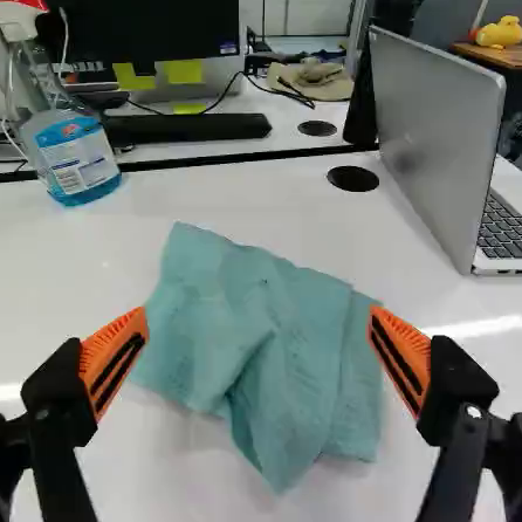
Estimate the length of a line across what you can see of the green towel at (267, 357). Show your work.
True size ≈ 17.4 cm
Endpoints: (238, 446), (297, 268)
Size in the image = √((297 − 238)² + (446 − 268)²) = 188 px
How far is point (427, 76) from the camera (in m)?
0.28
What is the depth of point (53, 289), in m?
0.32
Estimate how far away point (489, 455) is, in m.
0.10
